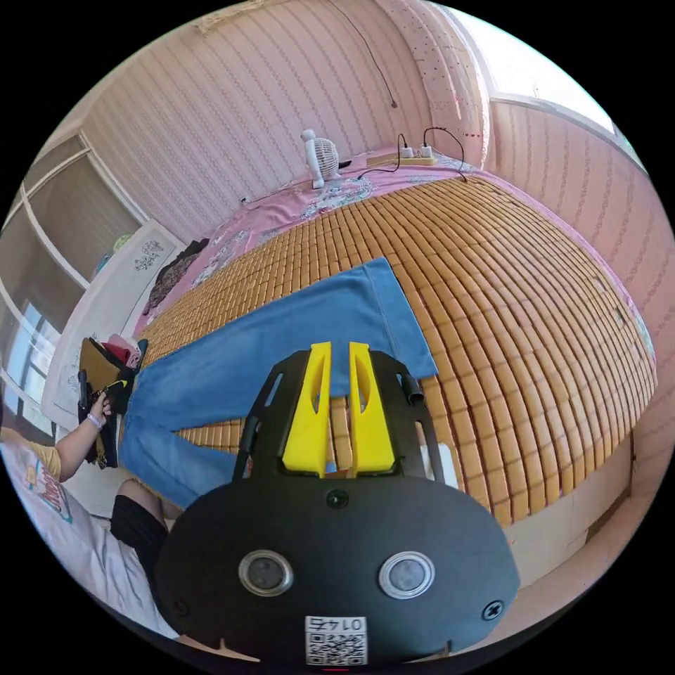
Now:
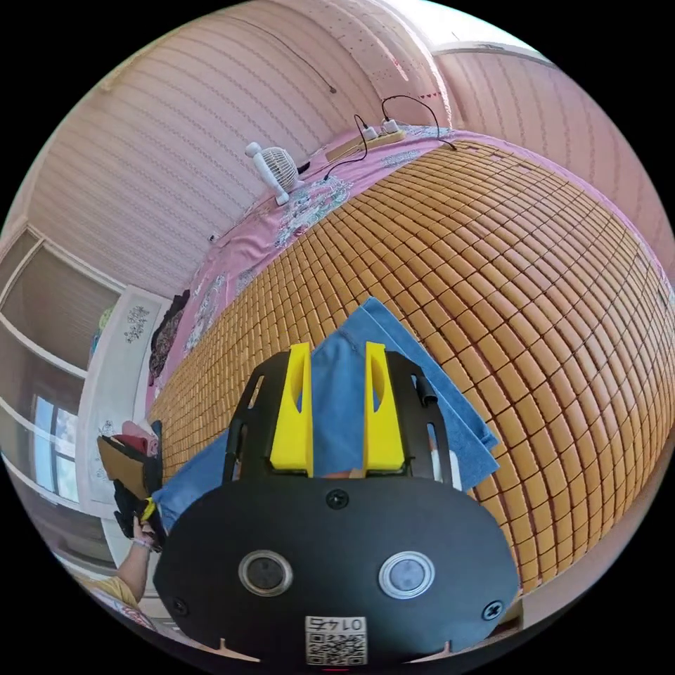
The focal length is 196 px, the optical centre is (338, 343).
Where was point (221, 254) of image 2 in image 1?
[249, 215]
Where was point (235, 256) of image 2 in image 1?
[262, 219]
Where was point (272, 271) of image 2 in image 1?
[292, 232]
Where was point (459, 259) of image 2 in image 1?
[427, 246]
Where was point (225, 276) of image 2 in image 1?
[248, 232]
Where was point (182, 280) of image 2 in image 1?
[203, 230]
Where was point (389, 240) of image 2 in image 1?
[385, 228]
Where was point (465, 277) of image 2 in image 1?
[426, 256]
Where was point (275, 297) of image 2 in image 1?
[290, 250]
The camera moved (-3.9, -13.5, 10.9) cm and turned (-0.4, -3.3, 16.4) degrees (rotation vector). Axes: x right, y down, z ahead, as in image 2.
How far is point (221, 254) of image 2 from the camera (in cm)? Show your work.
Same point in image 1: (249, 215)
Lens distortion: too large to triangulate
Depth ≈ 107.8 cm
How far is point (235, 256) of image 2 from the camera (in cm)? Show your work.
Same point in image 1: (262, 219)
Lens distortion: too large to triangulate
Depth ≈ 84.3 cm
